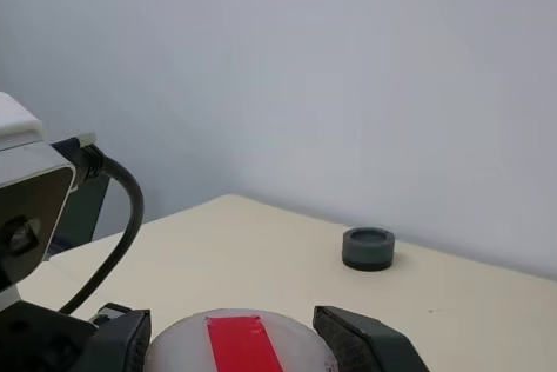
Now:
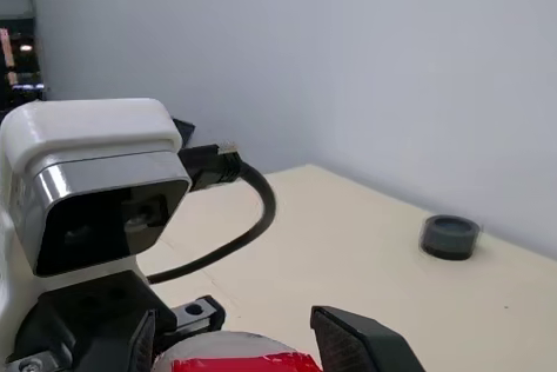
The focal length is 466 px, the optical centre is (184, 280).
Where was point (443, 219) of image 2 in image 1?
[360, 232]
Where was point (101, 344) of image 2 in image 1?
on the gripper
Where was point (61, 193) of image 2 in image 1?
moved
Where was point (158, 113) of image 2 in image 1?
moved
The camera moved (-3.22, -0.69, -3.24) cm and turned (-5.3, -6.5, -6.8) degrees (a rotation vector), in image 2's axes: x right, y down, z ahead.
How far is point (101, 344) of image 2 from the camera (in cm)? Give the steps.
In image 1: it moves with the camera, so can't triangulate
Estimated depth ≈ 8.2 cm
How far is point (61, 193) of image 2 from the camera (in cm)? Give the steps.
In image 1: it moved, so can't triangulate
Estimated depth ≈ 11.0 cm
